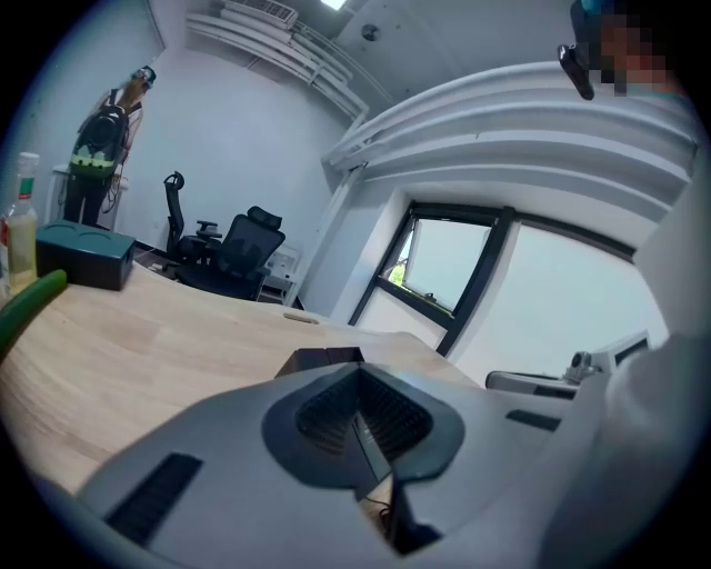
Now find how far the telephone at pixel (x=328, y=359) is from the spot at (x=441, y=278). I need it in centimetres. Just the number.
139.7
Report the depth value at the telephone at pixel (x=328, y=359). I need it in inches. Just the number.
8.4
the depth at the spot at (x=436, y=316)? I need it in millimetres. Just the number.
1073
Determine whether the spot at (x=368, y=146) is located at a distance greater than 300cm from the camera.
no
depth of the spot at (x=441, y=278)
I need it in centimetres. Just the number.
136.3
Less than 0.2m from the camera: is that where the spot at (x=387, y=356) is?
no
